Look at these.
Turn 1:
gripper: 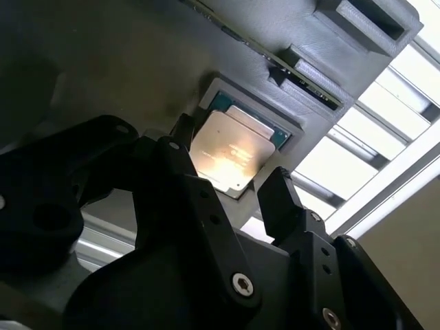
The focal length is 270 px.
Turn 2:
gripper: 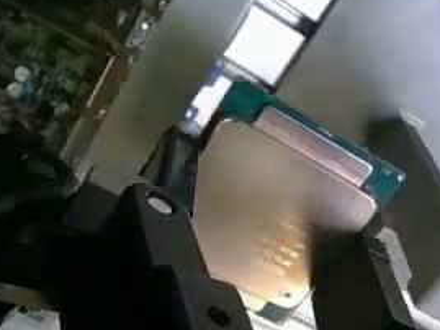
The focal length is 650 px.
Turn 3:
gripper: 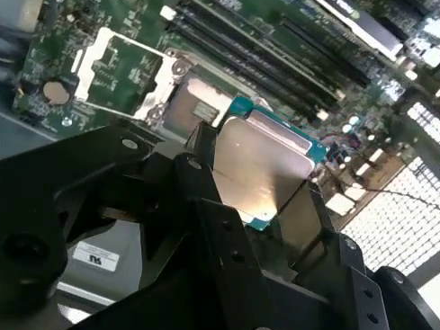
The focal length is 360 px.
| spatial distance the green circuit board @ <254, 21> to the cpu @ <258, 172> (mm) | 173 |
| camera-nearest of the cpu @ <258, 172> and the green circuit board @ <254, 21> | cpu |
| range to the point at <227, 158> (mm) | 142 |
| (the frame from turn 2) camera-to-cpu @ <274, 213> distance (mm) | 145 |
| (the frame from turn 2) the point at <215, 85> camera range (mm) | 351 |
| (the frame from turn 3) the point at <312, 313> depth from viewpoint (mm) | 80 |
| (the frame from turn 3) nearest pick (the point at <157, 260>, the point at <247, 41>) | point at <157, 260> |
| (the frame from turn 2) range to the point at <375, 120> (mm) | 351 |
